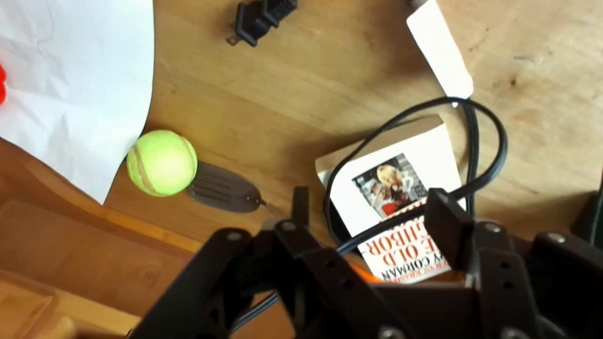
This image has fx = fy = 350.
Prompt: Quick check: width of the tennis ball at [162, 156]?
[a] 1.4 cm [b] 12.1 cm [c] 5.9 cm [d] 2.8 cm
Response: c

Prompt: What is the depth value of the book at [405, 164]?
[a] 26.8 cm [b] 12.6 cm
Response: a

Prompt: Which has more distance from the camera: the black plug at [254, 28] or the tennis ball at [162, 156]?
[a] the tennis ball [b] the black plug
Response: a

